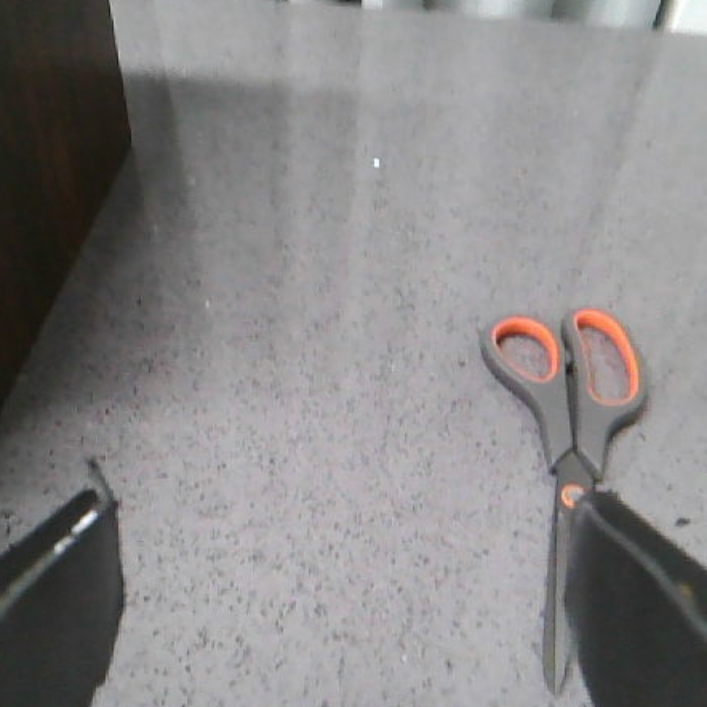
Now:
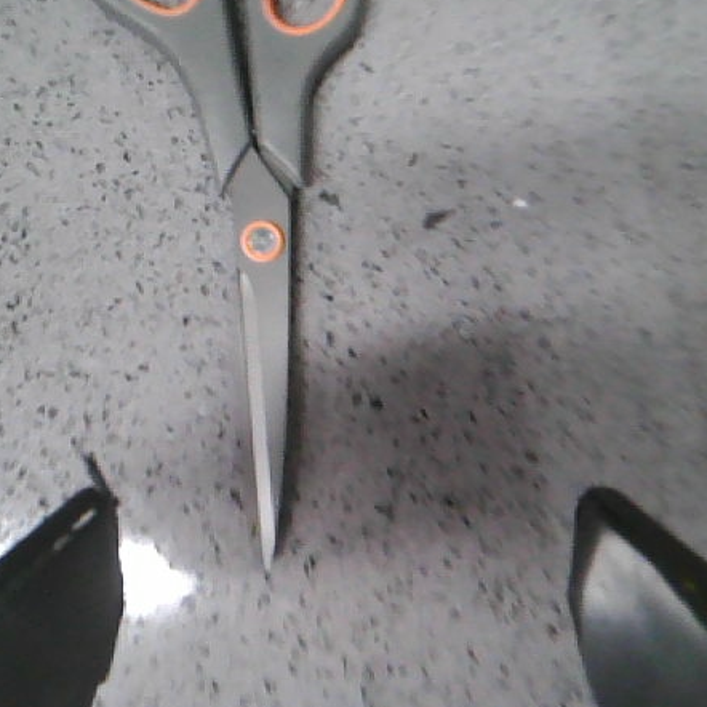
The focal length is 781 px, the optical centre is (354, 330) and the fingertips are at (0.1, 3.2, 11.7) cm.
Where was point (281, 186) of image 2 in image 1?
[588, 473]
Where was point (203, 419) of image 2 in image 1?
[519, 593]
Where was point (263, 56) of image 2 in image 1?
[585, 410]
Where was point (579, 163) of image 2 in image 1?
out of view
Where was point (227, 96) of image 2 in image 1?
[563, 422]
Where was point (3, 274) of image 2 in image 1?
[414, 481]
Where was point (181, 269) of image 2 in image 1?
[517, 506]
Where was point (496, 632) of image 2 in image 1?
out of view
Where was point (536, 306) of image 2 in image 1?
out of view
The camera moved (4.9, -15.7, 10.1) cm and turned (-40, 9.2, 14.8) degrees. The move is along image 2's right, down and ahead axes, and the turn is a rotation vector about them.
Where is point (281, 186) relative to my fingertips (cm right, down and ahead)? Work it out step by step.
Same point in image 1: (588, 473)
Lens distortion: small
With the camera's turn undone = (588, 473) rotated by (40, -9.2, -14.8) degrees = (431, -163)
Shift in y = -163 - 186 = -349 px
Pixels from centre = -163 - 330 = -493 px
Depth = (focal length * move down - pixels from centre * move ahead) / shift = (781 * (-15.7) - (-493) * 10.1) / (-349) = (-12261.7 - (-4979.3)) / (-349) = -7282.4 / (-349) = 20.9 cm
Right of the camera = (x - centre x) * depth / focal length = (281 - 354) * 20.9 / 781 = -2.0 cm
Down from the camera = (y - centre y) * depth / focal length = (186 - 330) * 20.9 / 781 = -3.9 cm
Offset = (right, down, depth) - fingertips = (-2.0, -3.9, 20.9) - (0.1, 3.2, 11.7) = (-2.1, -7.1, 9.2) cm
Between the fingers? no
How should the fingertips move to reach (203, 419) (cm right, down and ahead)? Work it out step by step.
Same point in image 1: (519, 593)
Lens distortion: small
With the camera's turn undone = (519, 593) rotated by (40, -9.2, -14.8) degrees = (379, -7)
Shift in y = -7 - 419 = -426 px
Pixels from centre = -7 - 330 = -337 px
Depth = (focal length * move down - pixels from centre * move ahead) / shift = (781 * (-15.7) - (-337) * 10.1) / (-426) = (-12261.7 - (-3403.7)) / (-426) = -8858 / (-426) = 20.8 cm
Right of the camera = (x - centre x) * depth / focal length = (203 - 354) * 20.8 / 781 = -4.0 cm
Down from the camera = (y - centre y) * depth / focal length = (419 - 330) * 20.8 / 781 = 2.4 cm
Offset = (right, down, depth) - fingertips = (-4.0, 2.4, 20.8) - (0.1, 3.2, 11.7) = (-4.1, -0.8, 9.1) cm
Between the fingers? no
